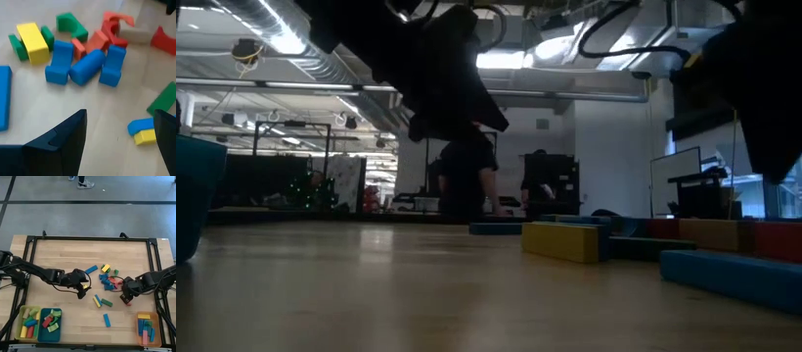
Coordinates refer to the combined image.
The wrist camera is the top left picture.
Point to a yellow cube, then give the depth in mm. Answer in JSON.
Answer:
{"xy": [33, 37], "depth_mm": 247}

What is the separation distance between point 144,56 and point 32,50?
0.671ft

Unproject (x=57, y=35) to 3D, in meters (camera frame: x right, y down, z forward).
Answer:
(-0.056, -0.098, 0.300)

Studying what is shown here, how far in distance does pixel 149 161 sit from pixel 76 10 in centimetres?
32.0

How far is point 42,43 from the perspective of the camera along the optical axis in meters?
0.243

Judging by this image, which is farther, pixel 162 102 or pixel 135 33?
pixel 135 33

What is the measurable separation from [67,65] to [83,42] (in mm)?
57

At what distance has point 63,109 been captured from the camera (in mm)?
225

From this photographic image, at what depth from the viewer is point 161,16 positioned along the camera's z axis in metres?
0.388

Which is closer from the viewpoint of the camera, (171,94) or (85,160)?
(85,160)

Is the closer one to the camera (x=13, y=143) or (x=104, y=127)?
(x=13, y=143)

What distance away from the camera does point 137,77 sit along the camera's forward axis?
0.901 ft

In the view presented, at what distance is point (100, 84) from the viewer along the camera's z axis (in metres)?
0.256

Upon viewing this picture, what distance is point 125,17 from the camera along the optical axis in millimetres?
312

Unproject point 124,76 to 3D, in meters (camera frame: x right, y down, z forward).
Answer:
(0.063, -0.019, 0.270)

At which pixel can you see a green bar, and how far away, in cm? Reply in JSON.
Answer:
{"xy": [164, 97], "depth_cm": 24.1}

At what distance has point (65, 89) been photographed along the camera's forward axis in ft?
0.796

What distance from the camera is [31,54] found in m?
0.239
